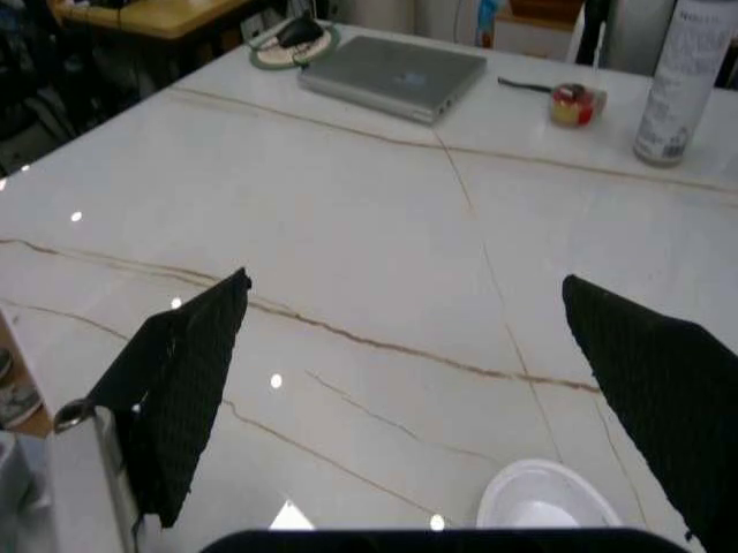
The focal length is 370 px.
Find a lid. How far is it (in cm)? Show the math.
Pixel: (542, 501)
Edges: (483, 493), (600, 493)
Apparent size = 600 - 483 = 117 px
Physical size ≈ 7.8 cm
Distance = focal length · physical size / apparent size = 370 · 7.8 / 117 = 24.7 cm
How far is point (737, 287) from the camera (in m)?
0.335
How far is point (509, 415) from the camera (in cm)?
29.3
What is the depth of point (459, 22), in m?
2.378
